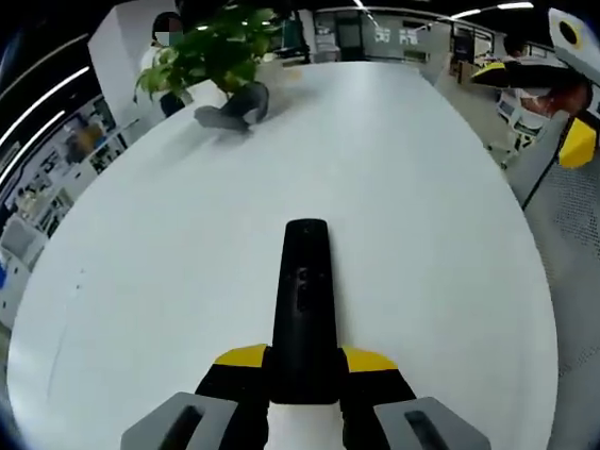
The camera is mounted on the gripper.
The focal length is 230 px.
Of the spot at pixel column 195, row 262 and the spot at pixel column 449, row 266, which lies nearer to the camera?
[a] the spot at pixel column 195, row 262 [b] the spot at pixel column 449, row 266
b

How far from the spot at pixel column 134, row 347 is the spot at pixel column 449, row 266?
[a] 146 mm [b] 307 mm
b

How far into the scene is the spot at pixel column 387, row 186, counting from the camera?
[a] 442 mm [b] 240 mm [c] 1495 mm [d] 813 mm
b

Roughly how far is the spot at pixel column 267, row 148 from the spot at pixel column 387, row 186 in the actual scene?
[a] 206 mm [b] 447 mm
a

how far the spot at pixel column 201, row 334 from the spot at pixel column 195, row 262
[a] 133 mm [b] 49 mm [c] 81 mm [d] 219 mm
c

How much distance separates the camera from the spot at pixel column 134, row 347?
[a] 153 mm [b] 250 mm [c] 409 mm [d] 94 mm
a

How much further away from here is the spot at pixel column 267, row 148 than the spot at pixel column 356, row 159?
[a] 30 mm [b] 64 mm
b

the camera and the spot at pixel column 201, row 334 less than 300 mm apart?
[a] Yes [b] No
a

